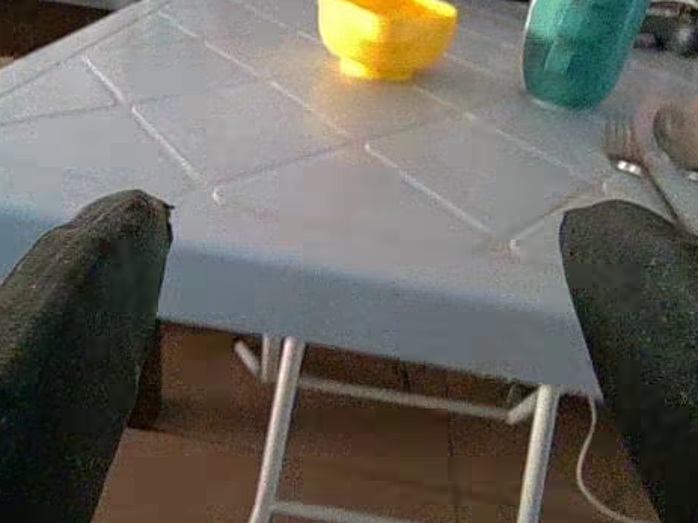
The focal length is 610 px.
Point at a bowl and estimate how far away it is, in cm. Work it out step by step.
Position in the image: (383, 26)
Edges: (318, 28), (454, 35)
Apparent size = √((454 − 318)² + (35 − 28)²) = 136 px
Actual size ≈ 10.0 cm
Depth = focal length × actual size / apparent size = 610 × 10.0 / 136 = 44.9 cm
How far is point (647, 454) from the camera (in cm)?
7.7
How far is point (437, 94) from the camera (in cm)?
45.5
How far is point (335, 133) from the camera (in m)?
0.364
